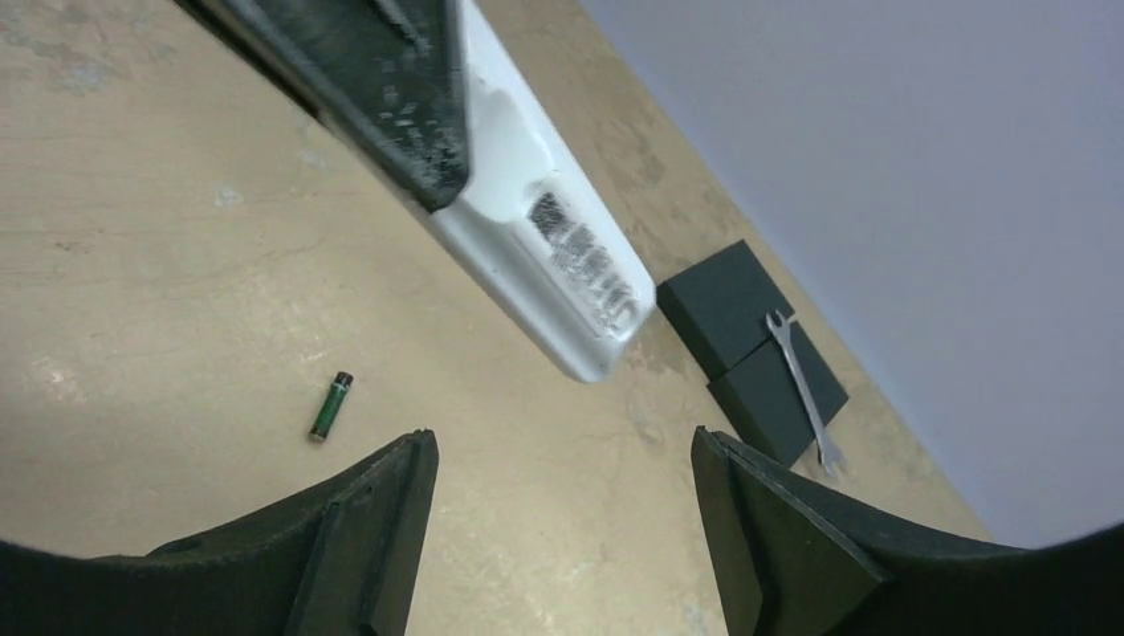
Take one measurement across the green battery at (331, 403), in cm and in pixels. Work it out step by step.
Physical span ≈ 4.4 cm
Edge pixels: (315, 440), (346, 372)
Span in pixels = sqrt((346 - 315)^2 + (440 - 372)^2) = 75 px
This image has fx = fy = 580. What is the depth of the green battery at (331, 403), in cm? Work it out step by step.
Distance = focal length * physical span / span in pixels = 580 * 4.4 / 75 = 34.0 cm
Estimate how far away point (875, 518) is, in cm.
8.0
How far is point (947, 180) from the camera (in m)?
0.60
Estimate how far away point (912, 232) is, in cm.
63.5
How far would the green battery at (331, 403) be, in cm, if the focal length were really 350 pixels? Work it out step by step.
Distance = focal length * physical span / span in pixels = 350 * 4.4 / 75 = 20.5 cm
